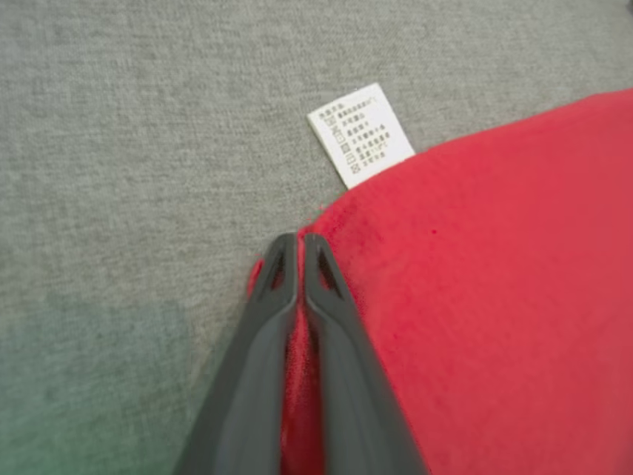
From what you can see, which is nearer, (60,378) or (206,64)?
(60,378)

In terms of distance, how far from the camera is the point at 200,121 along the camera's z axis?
91 millimetres

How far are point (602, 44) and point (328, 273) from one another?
18.8 cm

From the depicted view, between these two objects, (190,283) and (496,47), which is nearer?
(190,283)

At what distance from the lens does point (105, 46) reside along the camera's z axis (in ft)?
0.283

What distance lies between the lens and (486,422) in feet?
0.332

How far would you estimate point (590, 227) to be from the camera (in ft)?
0.447

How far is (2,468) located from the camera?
62 millimetres

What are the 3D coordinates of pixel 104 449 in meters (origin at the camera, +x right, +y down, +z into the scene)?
(-0.042, 0.042, 0.069)

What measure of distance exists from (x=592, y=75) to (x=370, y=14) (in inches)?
4.37

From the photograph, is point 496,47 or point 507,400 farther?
point 496,47

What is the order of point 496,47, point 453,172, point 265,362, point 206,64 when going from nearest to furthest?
point 265,362
point 206,64
point 453,172
point 496,47

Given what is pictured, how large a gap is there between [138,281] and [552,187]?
138mm

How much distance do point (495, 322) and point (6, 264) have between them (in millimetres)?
124

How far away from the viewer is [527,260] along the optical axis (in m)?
0.120

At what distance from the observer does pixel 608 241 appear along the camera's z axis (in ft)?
0.455

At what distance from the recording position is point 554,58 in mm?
156

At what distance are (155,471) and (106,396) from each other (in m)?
0.018

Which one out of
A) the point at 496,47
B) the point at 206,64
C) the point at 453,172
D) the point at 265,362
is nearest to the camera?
the point at 265,362

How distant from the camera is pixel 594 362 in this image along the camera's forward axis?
0.121m

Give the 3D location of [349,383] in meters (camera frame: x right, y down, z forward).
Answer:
(0.006, 0.026, 0.065)

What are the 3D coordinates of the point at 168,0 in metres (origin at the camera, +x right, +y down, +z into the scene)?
(-0.041, -0.067, 0.096)
